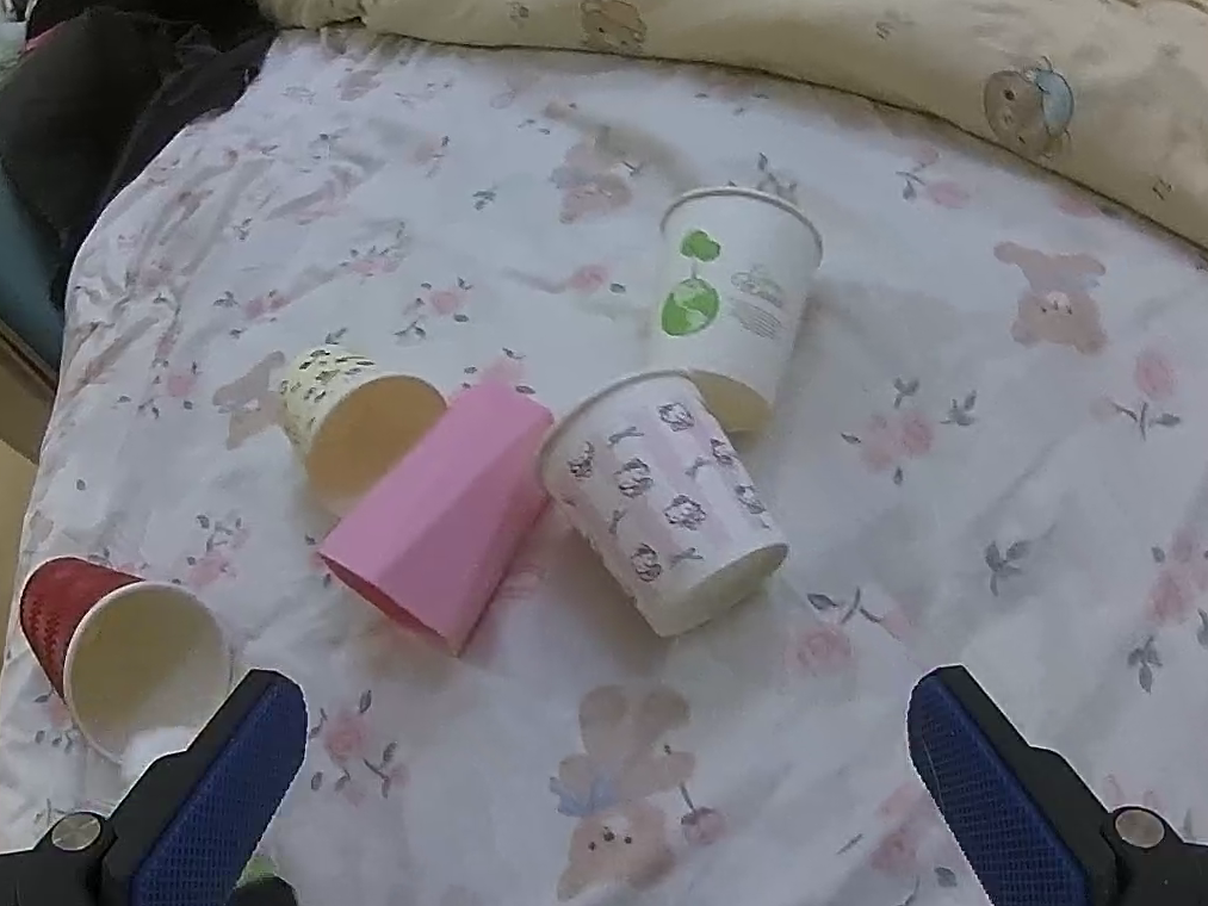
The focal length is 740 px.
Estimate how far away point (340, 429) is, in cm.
28.7
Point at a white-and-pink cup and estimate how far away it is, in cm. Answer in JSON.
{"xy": [667, 503], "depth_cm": 22.8}
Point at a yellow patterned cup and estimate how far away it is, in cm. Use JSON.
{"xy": [351, 420], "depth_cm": 28.8}
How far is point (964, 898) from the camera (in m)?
0.175
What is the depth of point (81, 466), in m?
0.403
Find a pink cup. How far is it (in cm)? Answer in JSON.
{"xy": [446, 527], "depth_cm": 25.7}
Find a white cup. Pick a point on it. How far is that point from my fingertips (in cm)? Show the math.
Where the fingertips would meet: pixel (612, 669), depth ≈ 12.9 cm
White cup: pixel (738, 301), depth ≈ 26.6 cm
Ahead = object depth - fingertip depth = 26.6 - 12.9 = 13.7 cm
Right of the fingertips ≈ 4.8 cm
Down from the fingertips ≈ -9.8 cm
Straight-line distance = √(ahead² + right² + down²) = √(13.7² + 4.8² + (-9.8)²) = 17.5 cm
